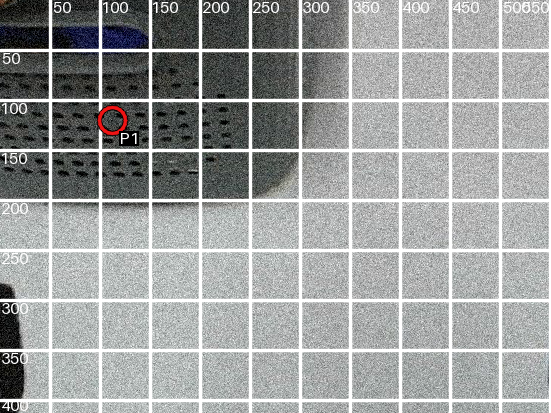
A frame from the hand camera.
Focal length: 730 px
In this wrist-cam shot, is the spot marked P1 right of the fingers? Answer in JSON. {"result": false}
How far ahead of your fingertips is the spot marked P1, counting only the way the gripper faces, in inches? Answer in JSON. {"result_in": 9.8}
